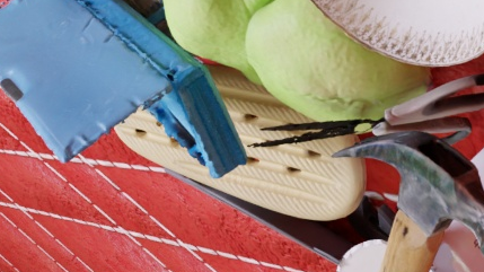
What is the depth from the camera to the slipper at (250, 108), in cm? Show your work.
Edge pixels: (137, 111), (347, 216)
Actual span across the view ≈ 18.9 cm
Apparent span = sqrt((347 - 137)^2 + (216 - 111)^2) = 235 px
Focal length ≈ 1040 px
Distance from the camera = focal length * actual span / apparent span = 1040 * 18.9 / 235 = 83.6 cm
